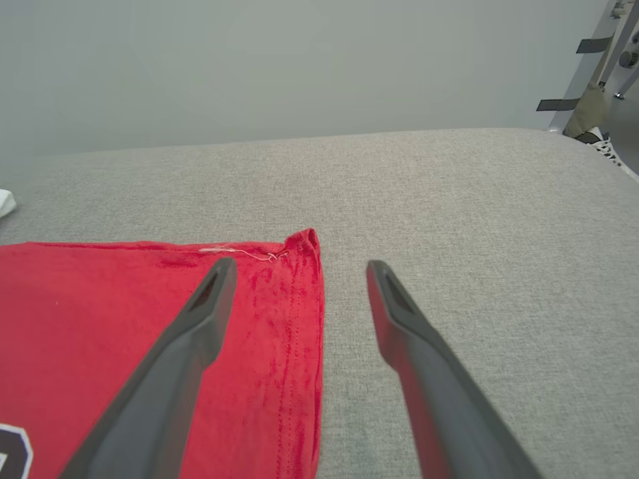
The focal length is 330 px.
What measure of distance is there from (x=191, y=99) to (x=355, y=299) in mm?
505

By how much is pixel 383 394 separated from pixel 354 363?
2.1 cm

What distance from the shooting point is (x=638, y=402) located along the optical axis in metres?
0.17

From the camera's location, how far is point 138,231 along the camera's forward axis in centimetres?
25.4

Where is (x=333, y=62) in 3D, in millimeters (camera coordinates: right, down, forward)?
(22, -278, 515)

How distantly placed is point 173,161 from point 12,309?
0.20 meters

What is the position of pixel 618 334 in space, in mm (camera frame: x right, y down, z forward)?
(175, 56, 201)

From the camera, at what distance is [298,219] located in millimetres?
262

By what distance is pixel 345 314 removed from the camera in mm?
205

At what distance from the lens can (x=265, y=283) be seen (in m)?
0.21

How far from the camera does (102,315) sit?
0.20 m

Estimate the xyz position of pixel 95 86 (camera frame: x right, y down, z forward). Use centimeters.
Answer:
(-38.8, -26.6, 52.5)

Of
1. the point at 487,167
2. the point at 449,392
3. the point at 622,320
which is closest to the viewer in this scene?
the point at 449,392

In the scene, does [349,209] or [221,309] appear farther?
[349,209]

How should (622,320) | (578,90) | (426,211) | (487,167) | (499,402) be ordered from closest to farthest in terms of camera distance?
(499,402) → (622,320) → (426,211) → (487,167) → (578,90)

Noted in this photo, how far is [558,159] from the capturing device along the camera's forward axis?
13.29 inches

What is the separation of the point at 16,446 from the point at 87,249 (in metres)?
0.13

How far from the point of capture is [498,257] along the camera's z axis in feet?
0.78

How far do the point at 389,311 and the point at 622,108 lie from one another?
1785 mm

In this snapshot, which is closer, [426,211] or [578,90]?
[426,211]

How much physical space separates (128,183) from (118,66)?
33.6 cm

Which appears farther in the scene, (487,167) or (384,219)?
(487,167)

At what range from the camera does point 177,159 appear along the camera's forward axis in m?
0.34
